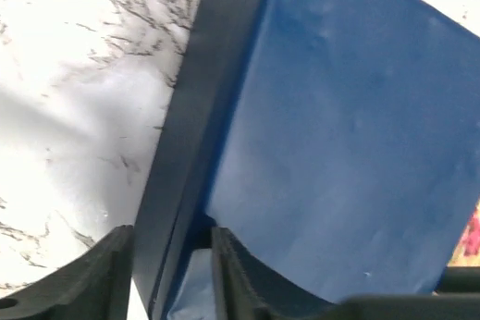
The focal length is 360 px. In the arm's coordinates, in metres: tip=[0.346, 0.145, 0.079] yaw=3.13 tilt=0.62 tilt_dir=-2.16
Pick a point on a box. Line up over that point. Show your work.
Box: pixel (334, 129)
Where the gripper would land: (134, 184)
Error right in the image: about 0.077 m
Error up in the image: about 0.038 m
Image right, in the arm's axes = (cos(yaw), sin(yaw)) = (cos(3.13), sin(3.13)) = (-1.000, 0.012)
Image up, in the arm's axes = (-sin(yaw), cos(yaw)) = (-0.012, -1.000)
Move = error right * image right + error up * image up = 0.077 * (-1.000, 0.012) + 0.038 * (-0.012, -1.000) = (-0.077, -0.037) m
Goal = tip + move = (0.346, 0.145) + (-0.077, -0.037) = (0.269, 0.108) m
Length of the move = sqrt((-0.077)^2 + (-0.037)^2) = 0.085 m
Lined up to begin with (within 0.02 m)? 0.085 >= 0.02, so no
